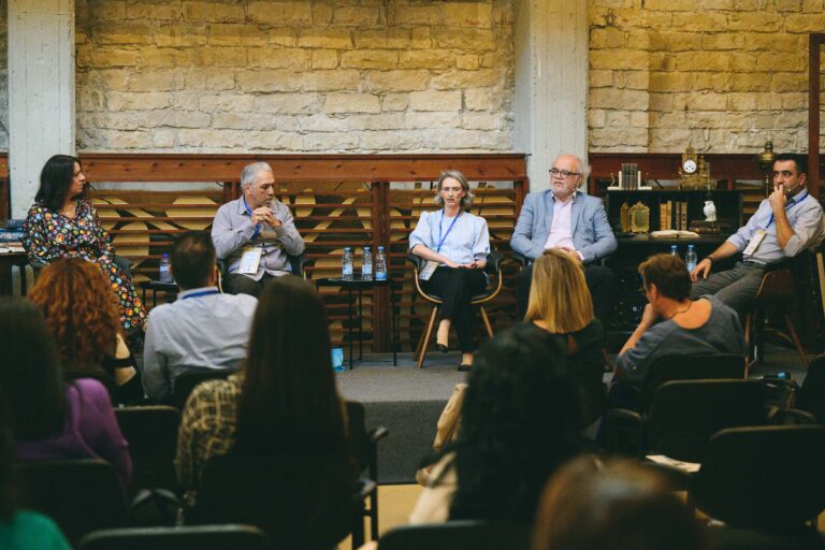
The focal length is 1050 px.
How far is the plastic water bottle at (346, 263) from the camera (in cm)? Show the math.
Edges: (347, 246), (347, 279)
Actual size ≈ 22.3 cm
Size in pixels = 279 - 246 = 33 px
Distance = focal length · actual size / size in pixels = 1050 · 22.3 / 33 = 709.5 cm
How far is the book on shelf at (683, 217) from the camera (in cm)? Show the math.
Edges: (683, 201), (683, 230)
Actual size ≈ 21.8 cm
Size in pixels = 230 - 201 = 29 px
Distance = focal length · actual size / size in pixels = 1050 · 21.8 / 29 = 789.3 cm
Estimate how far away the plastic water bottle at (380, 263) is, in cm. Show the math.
Edges: (382, 245), (380, 281)
Actual size ≈ 24.3 cm
Size in pixels = √((382 - 380)² + (281 - 245)²) = 36 px
Distance = focal length · actual size / size in pixels = 1050 · 24.3 / 36 = 708.8 cm
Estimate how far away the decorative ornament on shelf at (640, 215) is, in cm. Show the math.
Edges: (639, 201), (639, 233)
Actual size ≈ 24.0 cm
Size in pixels = 233 - 201 = 32 px
Distance = focal length · actual size / size in pixels = 1050 · 24.0 / 32 = 787.5 cm
